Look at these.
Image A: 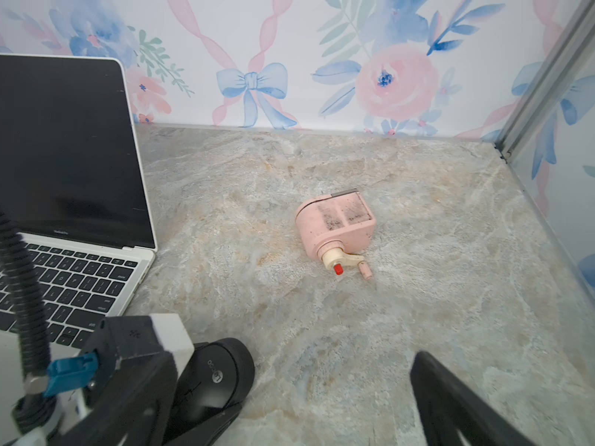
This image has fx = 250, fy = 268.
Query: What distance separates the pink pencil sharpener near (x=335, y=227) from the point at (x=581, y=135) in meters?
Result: Somewhere around 0.404 metres.
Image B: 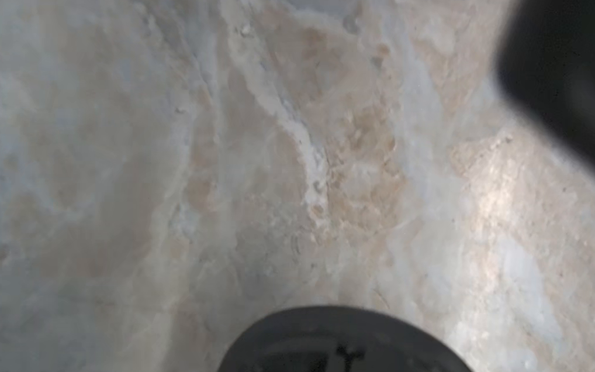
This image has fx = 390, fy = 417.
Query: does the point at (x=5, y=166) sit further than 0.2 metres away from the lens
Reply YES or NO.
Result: NO
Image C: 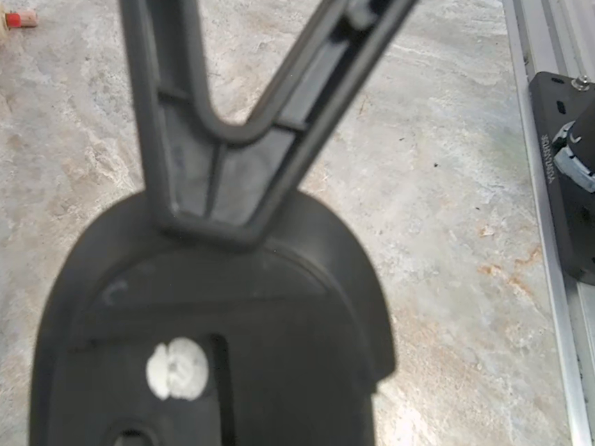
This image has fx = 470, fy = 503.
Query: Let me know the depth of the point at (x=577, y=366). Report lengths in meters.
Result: About 0.293 metres.
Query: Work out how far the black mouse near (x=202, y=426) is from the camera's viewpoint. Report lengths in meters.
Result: 0.070 metres, roughly.
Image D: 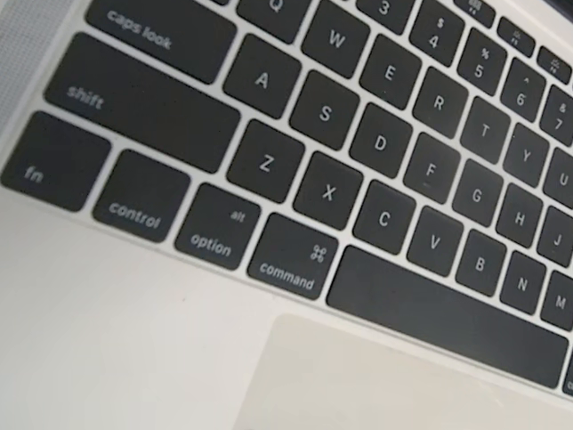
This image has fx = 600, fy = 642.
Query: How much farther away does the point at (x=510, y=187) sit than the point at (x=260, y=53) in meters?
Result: Estimated 0.028 metres.
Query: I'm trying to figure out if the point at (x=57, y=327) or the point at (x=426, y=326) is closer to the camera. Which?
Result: Pretty sure it's the point at (x=57, y=327).
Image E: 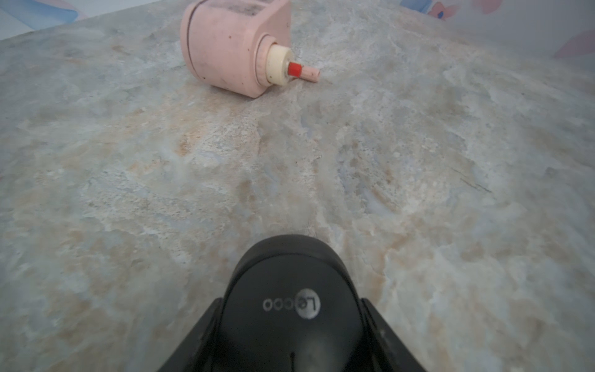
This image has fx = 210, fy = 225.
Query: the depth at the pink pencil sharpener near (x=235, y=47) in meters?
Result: Roughly 0.150 metres.
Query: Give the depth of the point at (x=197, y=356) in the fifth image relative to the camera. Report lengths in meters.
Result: It's about 0.056 metres away.
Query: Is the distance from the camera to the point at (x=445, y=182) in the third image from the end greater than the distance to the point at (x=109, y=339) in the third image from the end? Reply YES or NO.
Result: YES
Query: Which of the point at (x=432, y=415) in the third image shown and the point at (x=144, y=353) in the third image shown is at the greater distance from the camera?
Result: That would be the point at (x=432, y=415) in the third image shown.
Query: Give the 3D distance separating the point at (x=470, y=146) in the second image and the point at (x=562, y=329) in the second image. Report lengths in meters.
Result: approx 0.064 metres
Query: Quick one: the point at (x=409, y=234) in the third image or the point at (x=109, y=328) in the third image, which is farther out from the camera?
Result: That would be the point at (x=409, y=234) in the third image.
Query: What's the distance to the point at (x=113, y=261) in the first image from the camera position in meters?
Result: Somewhere near 0.327 metres.
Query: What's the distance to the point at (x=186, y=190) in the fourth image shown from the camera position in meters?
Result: Maybe 0.156 metres.
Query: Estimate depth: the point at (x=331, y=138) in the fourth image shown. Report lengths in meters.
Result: 0.166 metres, roughly.
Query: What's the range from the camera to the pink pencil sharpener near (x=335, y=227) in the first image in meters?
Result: Close to 0.295 metres.
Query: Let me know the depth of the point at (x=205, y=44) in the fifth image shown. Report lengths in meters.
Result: Around 0.154 metres.
